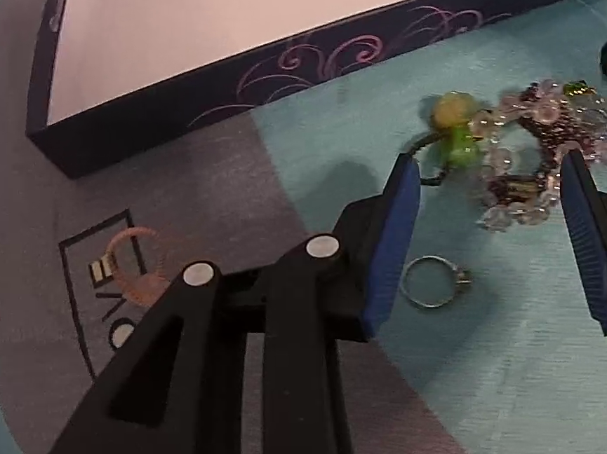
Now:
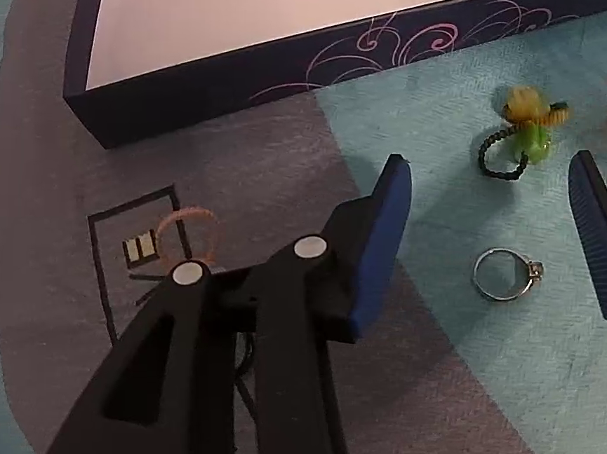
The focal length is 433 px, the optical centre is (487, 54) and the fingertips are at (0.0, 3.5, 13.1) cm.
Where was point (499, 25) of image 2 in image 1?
[425, 31]
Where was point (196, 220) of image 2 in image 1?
[149, 240]
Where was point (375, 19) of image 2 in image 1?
[293, 38]
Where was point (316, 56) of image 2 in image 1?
[243, 78]
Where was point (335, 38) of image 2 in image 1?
[259, 59]
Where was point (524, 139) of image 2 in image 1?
[448, 145]
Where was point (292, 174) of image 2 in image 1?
[233, 192]
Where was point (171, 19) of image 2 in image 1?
[120, 52]
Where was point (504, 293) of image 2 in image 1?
[433, 300]
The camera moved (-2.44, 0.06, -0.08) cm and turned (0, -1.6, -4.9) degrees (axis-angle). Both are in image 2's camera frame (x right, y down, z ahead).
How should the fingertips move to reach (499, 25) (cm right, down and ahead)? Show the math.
In image 1: (425, 31)
Lens distortion: small
Without the rotation = (425, 31) rotated by (0, 1.6, 4.9) degrees = (439, 26)
Disparity in x = 439 - 499 = -60 px
Pixels from centre = 439 - 487 = -48 px
Depth = (focal length × move right - pixels from centre × move ahead) / disparity = (433 × (-2.44) - (-48) × (-0.08)) / (-60) = (-1056.52 - 3.84) / (-60) = -1060.36 / (-60) = 17.7 cm
Right of the camera = (x - centre x) × depth / focal length = (499 - 487) × 17.7 / 433 = 0.5 cm
Down from the camera = (y - centre y) × depth / focal length = (25 - 54) × 17.7 / 433 = -1.2 cm
Offset = (right, down, depth) - fingertips = (0.5, -1.2, 17.7) - (0.0, 3.5, 13.1) = (0.5, -4.7, 4.6) cm
Would closing now pinch that exact spot? no
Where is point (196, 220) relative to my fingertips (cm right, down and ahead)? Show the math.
In image 1: (149, 240)
Lens distortion: too large to triangulate
Estimated depth ≈ 10.8 cm
Right of the camera ≈ -9.4 cm
Down from the camera ≈ 5.3 cm
Offset = (right, down, depth) - fingertips = (-9.4, 5.3, 10.8) - (0.0, 3.5, 13.1) = (-9.4, 1.8, -2.3) cm
Would closing now pinch that exact spot? no
